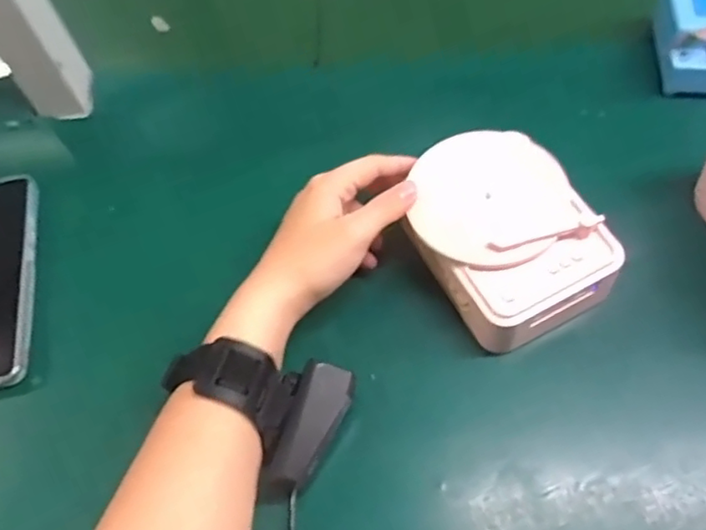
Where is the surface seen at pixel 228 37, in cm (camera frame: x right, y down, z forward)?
(-17.4, -32.7, 93.2)

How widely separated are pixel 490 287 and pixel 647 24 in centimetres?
31.8

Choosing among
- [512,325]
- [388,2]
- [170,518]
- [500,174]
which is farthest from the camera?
[388,2]

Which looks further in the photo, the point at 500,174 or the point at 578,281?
the point at 500,174

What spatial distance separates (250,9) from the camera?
2.957 feet

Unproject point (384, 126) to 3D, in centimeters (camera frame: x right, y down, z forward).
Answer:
(4.5, -18.2, 82.8)

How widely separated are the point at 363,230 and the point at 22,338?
0.234 meters

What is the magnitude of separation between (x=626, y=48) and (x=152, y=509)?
1.698 ft

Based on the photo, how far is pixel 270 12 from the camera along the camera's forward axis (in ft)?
2.948

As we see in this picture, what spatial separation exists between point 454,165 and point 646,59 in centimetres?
25.5

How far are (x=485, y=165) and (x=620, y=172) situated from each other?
0.262m

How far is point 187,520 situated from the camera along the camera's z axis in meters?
0.315

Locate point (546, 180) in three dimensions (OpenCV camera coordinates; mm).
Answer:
(124, -54, 388)

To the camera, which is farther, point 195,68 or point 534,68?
point 195,68

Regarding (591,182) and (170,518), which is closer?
(170,518)

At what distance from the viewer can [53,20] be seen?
0.487m

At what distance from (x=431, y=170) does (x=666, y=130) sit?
0.265m

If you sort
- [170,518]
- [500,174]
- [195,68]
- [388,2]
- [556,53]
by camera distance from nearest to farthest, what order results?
[170,518] → [500,174] → [556,53] → [388,2] → [195,68]

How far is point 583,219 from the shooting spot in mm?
371

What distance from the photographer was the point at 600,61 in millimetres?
572

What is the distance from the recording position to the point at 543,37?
63.0 cm

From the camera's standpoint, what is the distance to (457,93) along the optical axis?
2.448 ft

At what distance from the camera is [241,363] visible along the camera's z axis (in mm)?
332
